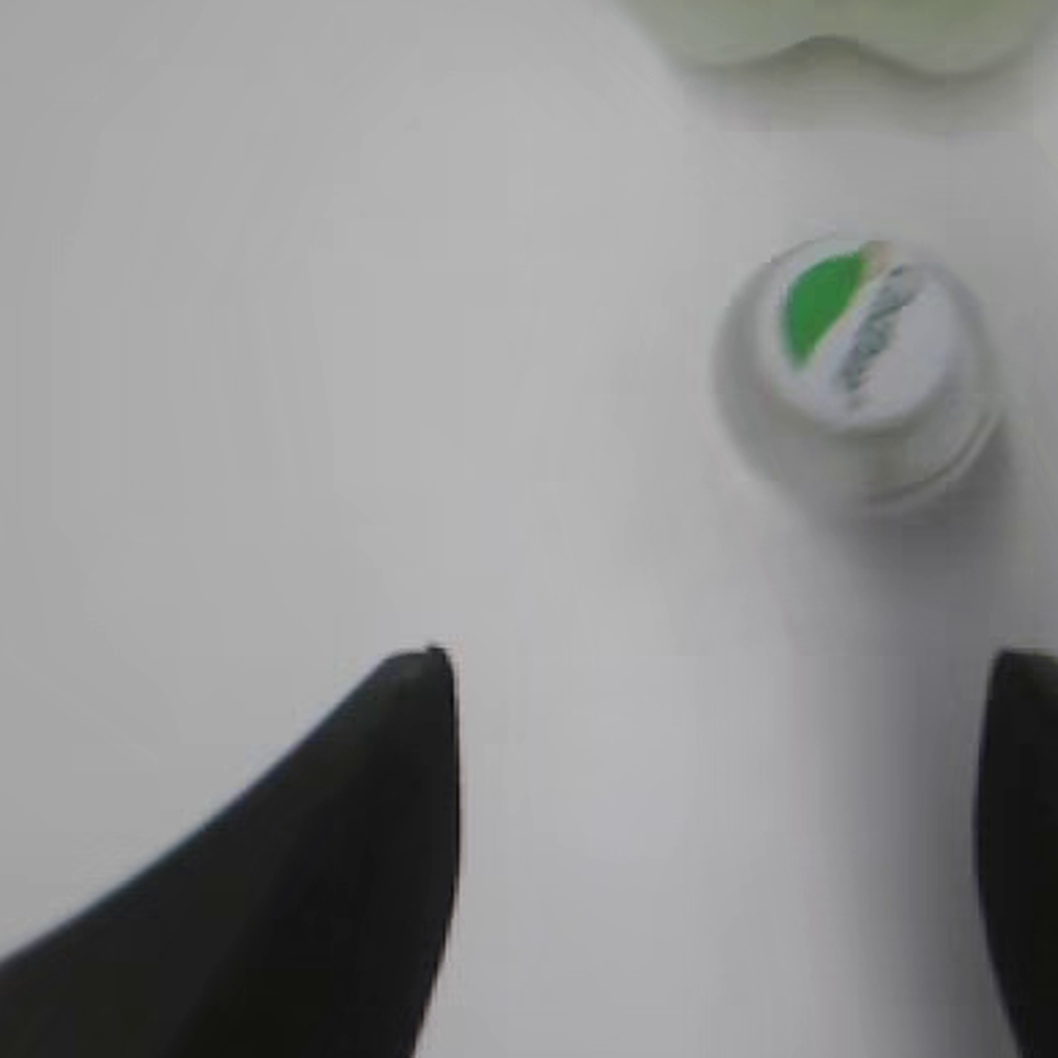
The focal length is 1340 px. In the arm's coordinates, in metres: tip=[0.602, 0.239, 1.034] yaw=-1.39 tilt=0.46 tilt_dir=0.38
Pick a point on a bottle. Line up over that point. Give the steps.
Bottle: pixel (857, 381)
Spot straight below the gripper: (786, 594)
Error right in the image ≈ 0.016 m
Error up in the image ≈ 0.047 m
Image right, in the arm's axes = (cos(yaw), sin(yaw)) = (cos(-1.39), sin(-1.39)) = (0.180, -0.984)
Image up, in the arm's axes = (-sin(yaw), cos(yaw)) = (0.984, 0.180)
Move = error right × image right + error up × image up = 0.016 × (0.180, -0.984) + 0.047 × (0.984, 0.180) = (0.049, -0.007) m
Goal = tip + move = (0.602, 0.239) + (0.049, -0.007) = (0.651, 0.232) m
Length of the move = √(0.049² + (-0.007)²) = 0.049 m
Lined up before moving (within 0.02 m)? 0.049 ≥ 0.02, so no
